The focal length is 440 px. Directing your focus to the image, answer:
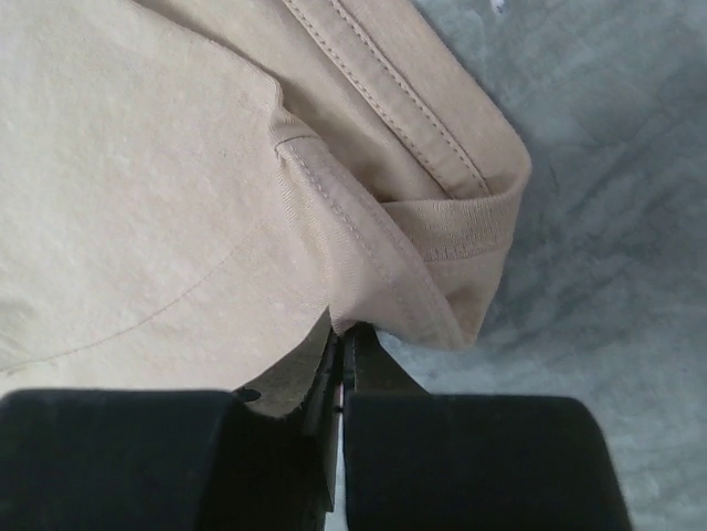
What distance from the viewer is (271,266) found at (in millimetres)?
153

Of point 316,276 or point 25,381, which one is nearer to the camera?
point 316,276

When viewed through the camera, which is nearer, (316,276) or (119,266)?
(316,276)

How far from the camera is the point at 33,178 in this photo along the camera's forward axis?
17.0cm

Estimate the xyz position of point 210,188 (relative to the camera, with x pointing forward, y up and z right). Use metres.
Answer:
(0.148, 0.026, -0.052)

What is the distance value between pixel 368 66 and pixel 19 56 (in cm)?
12.6

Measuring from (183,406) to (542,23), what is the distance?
0.115 m

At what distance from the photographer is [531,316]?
5.28 inches

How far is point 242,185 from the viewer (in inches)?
5.67

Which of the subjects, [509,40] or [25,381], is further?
[25,381]

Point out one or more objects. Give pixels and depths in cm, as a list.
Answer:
- tan tee (156, 166): 15.1 cm

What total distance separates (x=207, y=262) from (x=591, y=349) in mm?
134

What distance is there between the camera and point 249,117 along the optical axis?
5.26 inches

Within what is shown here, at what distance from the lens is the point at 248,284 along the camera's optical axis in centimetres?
16.0

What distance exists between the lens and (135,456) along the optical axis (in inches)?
1.22

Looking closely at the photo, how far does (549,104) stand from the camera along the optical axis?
0.363ft

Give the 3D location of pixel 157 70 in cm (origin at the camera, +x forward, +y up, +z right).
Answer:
(13.7, 6.1, -6.5)

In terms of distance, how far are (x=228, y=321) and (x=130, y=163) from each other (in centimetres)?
6.8
